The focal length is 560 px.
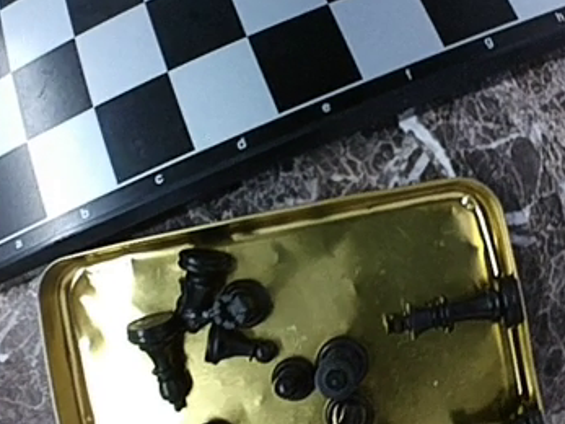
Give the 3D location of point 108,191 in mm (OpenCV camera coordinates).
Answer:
(-63, -7, 195)

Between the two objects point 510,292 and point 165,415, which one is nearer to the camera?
point 510,292

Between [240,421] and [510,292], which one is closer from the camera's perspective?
[510,292]

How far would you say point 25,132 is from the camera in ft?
0.663

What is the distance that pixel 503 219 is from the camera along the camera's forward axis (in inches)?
7.04

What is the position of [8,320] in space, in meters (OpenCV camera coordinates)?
(-0.116, 0.046, 0.215)

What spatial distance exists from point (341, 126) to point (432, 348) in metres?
0.085

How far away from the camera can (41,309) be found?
0.650 ft

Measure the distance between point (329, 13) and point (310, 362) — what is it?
0.412ft

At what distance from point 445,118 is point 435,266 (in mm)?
55

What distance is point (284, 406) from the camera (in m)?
0.197

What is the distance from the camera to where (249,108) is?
0.627 feet

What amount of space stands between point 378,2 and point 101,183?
11.9 cm

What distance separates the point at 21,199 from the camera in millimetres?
200

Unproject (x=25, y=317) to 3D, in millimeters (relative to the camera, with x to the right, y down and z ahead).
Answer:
(-107, 44, 214)

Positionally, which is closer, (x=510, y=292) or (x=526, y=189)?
(x=510, y=292)

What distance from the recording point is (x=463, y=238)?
0.636ft

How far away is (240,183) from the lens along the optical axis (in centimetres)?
20.6

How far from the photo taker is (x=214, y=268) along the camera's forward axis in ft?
0.629

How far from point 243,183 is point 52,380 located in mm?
106

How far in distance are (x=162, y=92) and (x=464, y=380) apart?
5.97 inches
